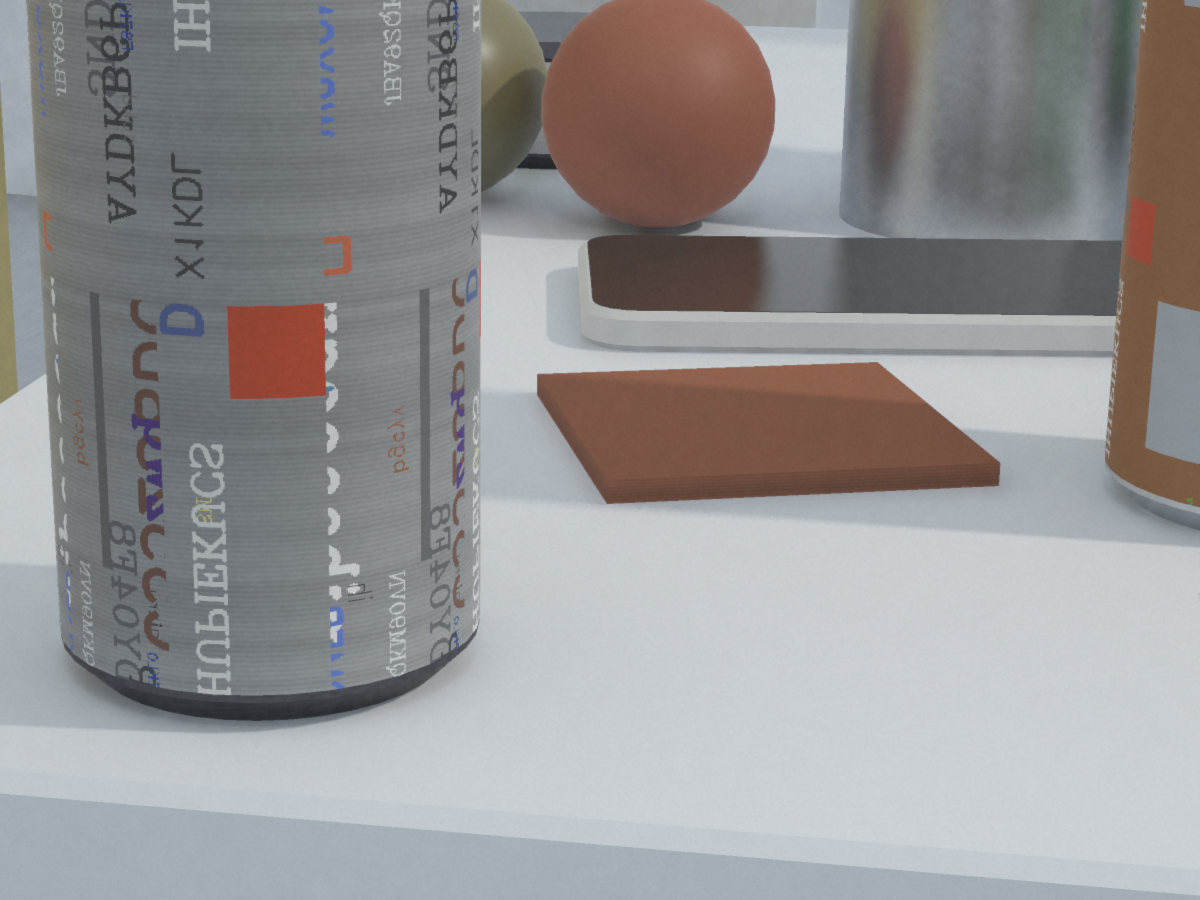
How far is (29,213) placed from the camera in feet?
13.136

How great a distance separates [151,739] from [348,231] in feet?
0.212

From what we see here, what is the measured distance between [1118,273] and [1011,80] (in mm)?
70

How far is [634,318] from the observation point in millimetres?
449

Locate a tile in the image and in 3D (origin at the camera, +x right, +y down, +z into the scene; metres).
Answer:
(758,433), at (0.026, -0.003, 0.385)

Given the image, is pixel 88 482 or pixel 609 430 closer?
pixel 88 482

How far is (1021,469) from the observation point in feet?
1.252

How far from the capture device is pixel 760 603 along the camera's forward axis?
32.0 centimetres

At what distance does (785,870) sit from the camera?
250 millimetres

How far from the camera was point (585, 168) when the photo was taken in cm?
54.8

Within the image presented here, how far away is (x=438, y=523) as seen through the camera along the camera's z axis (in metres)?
0.280

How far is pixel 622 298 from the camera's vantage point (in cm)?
45.9

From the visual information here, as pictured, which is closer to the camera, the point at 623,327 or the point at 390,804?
the point at 390,804

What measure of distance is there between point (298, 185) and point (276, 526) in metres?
0.040

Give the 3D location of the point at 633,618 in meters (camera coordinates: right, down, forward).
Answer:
(0.005, 0.023, 0.313)

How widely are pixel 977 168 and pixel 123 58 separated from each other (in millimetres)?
324

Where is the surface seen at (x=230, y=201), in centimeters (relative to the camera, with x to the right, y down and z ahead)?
(-4.1, -2.7, 25.6)

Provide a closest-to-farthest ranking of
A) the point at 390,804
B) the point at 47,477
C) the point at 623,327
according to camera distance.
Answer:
the point at 390,804
the point at 47,477
the point at 623,327
